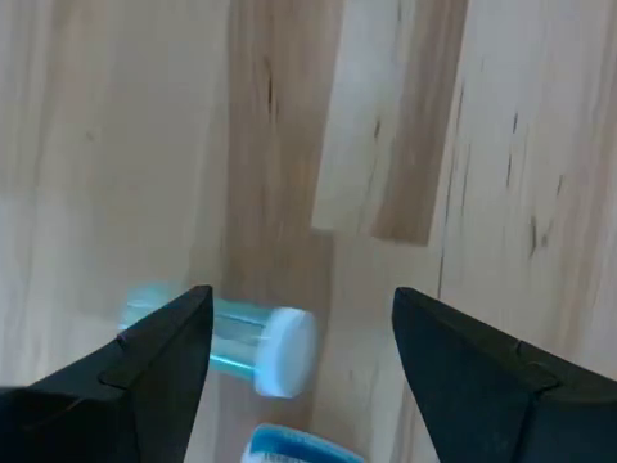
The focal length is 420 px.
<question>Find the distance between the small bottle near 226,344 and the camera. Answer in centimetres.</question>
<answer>13.6</answer>
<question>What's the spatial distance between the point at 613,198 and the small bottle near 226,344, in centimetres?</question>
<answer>14.7</answer>
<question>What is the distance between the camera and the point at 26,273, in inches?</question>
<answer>6.2</answer>
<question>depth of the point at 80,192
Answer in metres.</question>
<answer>0.157</answer>
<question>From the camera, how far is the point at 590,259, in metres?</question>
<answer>0.159</answer>
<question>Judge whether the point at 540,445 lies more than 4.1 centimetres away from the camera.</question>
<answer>Yes.</answer>
